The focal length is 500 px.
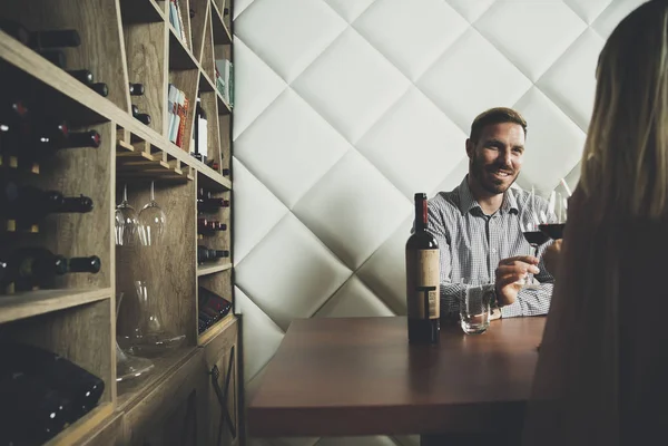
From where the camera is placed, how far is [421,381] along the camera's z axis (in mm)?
744

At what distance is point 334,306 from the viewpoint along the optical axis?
221 centimetres

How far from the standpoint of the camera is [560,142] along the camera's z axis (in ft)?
7.39

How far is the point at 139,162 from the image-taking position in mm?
1280

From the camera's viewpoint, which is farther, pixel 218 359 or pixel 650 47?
pixel 218 359

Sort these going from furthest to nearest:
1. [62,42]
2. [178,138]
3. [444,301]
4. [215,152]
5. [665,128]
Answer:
[215,152] → [178,138] → [444,301] → [62,42] → [665,128]

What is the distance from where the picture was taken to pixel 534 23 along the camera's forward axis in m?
2.28

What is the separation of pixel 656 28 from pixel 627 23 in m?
0.03

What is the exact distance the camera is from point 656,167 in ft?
1.86

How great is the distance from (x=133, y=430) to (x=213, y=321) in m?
0.88

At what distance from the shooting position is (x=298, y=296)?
2.22 m

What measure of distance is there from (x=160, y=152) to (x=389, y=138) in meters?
1.16

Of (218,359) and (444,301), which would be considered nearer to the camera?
(444,301)

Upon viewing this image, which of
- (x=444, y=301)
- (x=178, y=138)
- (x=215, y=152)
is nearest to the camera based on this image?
(x=444, y=301)

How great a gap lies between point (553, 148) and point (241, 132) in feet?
4.59

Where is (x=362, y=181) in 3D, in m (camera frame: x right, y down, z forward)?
(0.13, -0.18, 2.22)

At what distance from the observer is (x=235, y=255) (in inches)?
87.7

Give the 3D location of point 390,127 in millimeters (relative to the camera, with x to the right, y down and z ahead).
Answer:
(249, -422, 2230)

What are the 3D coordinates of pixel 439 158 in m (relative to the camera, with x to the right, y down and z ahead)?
(0.47, -0.28, 2.23)

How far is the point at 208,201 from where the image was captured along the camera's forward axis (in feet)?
6.47

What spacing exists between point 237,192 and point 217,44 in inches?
26.3

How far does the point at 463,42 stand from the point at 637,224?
1.91 m

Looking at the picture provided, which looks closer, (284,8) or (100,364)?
(100,364)
